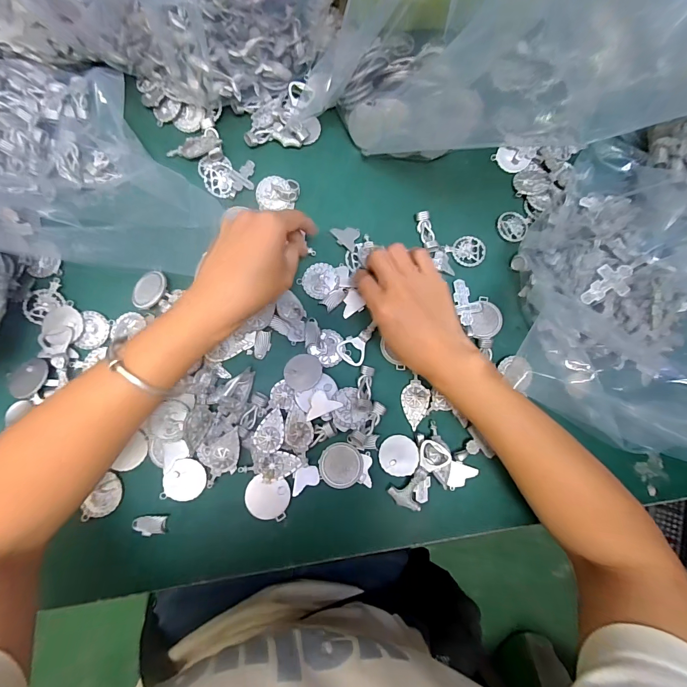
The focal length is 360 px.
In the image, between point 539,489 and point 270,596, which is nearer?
point 539,489

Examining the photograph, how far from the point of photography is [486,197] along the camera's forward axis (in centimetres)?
40.0

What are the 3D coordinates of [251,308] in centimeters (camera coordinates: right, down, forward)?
(-6.7, -2.6, 26.1)

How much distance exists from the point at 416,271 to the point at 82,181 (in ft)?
1.133

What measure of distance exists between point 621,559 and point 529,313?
0.218 metres

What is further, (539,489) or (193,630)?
(193,630)

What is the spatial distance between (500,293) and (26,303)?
0.472m

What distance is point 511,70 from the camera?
410mm

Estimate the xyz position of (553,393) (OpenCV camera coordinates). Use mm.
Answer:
(215, 51, 366)

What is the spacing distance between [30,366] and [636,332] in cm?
57.6

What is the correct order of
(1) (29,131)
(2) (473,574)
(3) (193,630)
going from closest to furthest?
(1) (29,131) < (3) (193,630) < (2) (473,574)

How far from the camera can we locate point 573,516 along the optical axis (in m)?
0.271

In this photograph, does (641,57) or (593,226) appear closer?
(593,226)

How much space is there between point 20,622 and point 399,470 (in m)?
0.276

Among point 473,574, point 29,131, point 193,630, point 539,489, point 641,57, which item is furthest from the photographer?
point 473,574

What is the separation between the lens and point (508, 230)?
0.391 metres

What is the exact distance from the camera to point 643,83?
41.5 centimetres

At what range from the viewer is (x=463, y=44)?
0.401 meters

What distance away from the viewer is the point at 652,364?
1.144 feet

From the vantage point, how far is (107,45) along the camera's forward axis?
1.182ft

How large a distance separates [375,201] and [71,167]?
1.007 ft

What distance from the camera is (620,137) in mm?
406

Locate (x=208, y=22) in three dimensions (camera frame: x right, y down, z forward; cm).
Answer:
(-13.4, -31.9, 35.5)
